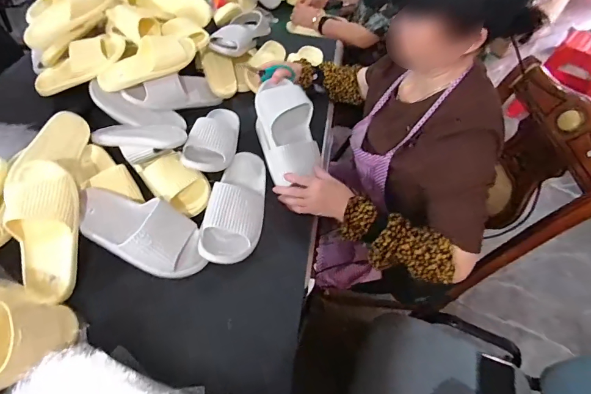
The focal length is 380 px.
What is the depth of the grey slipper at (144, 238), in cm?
69.8
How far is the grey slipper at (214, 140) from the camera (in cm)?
85.8
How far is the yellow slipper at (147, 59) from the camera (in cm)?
91.9
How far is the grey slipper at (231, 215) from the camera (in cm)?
75.9
